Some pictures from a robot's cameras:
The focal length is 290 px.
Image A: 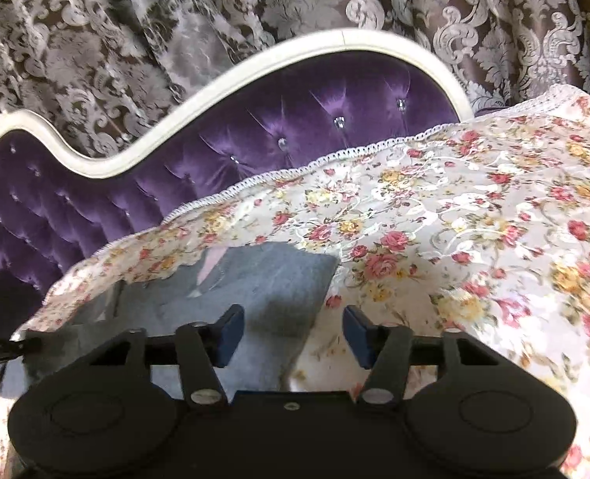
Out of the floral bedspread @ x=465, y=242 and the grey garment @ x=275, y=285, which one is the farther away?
Checking the floral bedspread @ x=465, y=242 against the grey garment @ x=275, y=285, the farther from the camera turns out to be the grey garment.
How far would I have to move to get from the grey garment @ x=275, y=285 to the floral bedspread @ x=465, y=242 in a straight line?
The 3D distance between the grey garment @ x=275, y=285 and the floral bedspread @ x=465, y=242 comes to 158 millimeters.
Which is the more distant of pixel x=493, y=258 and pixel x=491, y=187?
Between pixel x=493, y=258 and pixel x=491, y=187, the object deeper in the scene is pixel x=491, y=187.
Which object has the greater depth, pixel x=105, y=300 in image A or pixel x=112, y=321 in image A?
Between pixel x=112, y=321 in image A and pixel x=105, y=300 in image A, the one that lies farther from the camera is pixel x=105, y=300 in image A.
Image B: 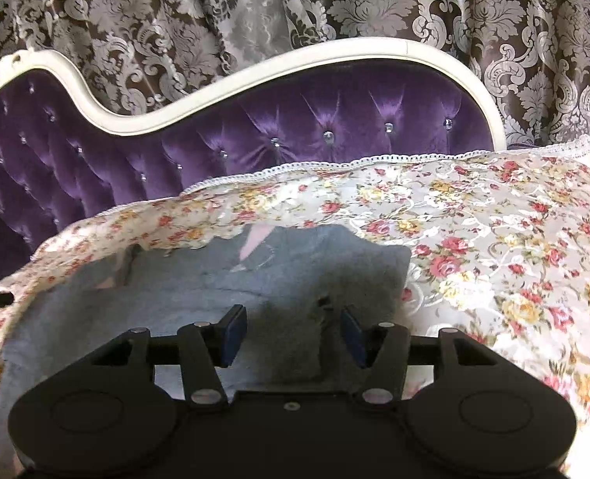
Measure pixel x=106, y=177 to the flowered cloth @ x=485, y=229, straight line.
From pixel x=106, y=177 to the flowered cloth @ x=485, y=229 it is 671 millimeters.
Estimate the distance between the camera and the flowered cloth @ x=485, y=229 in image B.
The distance between the camera and the flowered cloth @ x=485, y=229 in image B comes out to 235 millimeters.
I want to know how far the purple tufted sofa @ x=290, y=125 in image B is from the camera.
The camera sees the purple tufted sofa @ x=290, y=125 in image B at a depth of 435 millimeters.
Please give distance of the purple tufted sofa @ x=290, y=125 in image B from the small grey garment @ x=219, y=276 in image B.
A string stretched from the purple tufted sofa @ x=290, y=125 in image B to the small grey garment @ x=219, y=276 in image B would measure 284 millimeters.
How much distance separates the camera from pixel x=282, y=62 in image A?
The distance from the camera to pixel x=282, y=62 in image A is 397 millimeters.
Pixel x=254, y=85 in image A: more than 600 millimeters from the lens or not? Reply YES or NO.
NO.
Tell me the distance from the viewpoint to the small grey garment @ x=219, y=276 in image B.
The distance between the lens and the small grey garment @ x=219, y=276 in image B is 259 millimeters.
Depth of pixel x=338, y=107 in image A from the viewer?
The camera sees pixel x=338, y=107 in image A at a depth of 404 millimeters.
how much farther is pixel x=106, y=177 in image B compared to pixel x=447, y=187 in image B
The range offset of pixel x=106, y=177 in image B beyond pixel x=447, y=187 in image B is 218 millimeters.
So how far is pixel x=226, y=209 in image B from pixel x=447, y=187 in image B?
Going straight from pixel x=226, y=209 in image B to pixel x=447, y=187 in image B covers 280 millimeters.
